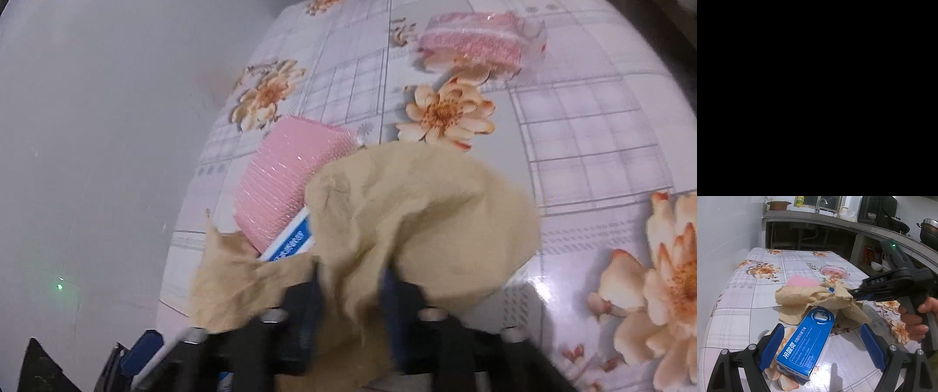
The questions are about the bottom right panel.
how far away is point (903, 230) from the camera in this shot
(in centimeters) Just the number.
64.3
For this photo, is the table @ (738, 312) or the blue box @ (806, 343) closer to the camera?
blue box
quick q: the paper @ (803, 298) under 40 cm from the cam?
yep
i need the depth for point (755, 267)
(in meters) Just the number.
0.358
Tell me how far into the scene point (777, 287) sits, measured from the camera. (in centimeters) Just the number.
28.7
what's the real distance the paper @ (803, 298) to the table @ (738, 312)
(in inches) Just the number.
5.8
